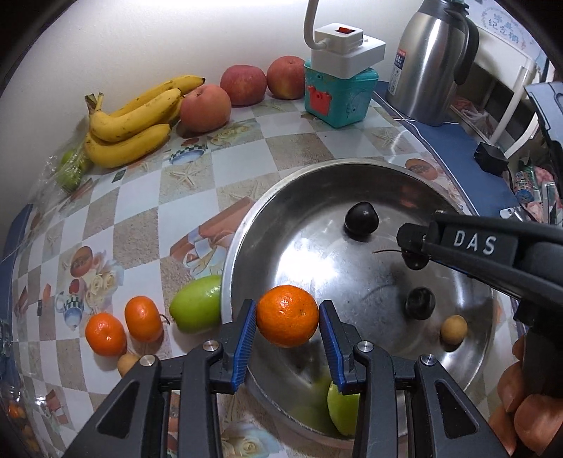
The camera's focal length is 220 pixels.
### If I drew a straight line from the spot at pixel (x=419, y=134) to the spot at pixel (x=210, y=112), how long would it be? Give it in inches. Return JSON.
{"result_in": 12.2}

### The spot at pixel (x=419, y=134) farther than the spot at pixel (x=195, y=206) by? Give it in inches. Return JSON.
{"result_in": 2.4}

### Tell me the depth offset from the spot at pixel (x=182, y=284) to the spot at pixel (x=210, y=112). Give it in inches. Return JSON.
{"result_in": 2.1}

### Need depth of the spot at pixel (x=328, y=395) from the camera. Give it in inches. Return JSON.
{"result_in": 4.5}

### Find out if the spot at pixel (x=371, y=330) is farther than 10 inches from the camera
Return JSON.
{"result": false}

